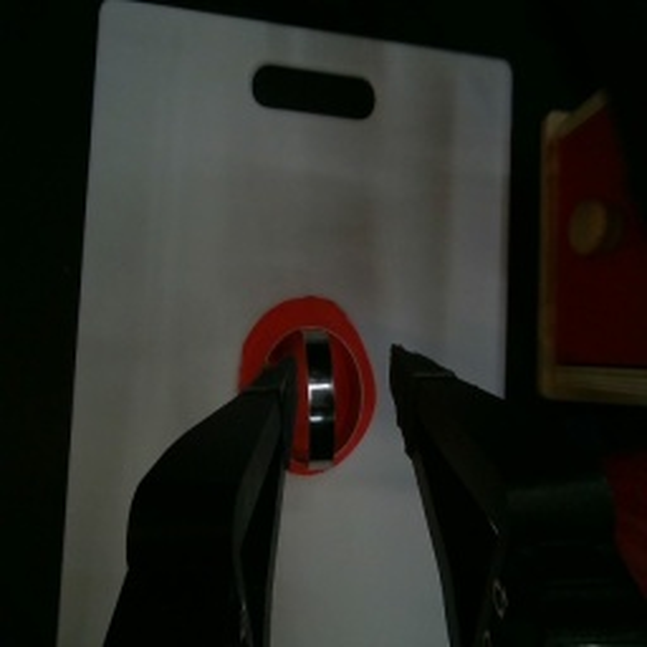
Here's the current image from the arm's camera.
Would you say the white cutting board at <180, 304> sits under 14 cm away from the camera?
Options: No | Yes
No
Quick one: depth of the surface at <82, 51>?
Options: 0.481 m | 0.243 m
0.243 m
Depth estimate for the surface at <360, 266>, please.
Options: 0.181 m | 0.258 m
0.258 m
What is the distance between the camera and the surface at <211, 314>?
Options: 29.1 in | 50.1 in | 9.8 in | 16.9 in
9.8 in
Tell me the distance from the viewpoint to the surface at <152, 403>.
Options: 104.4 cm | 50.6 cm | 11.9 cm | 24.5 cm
24.5 cm
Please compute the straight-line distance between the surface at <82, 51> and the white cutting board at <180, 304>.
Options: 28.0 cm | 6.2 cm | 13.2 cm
13.2 cm
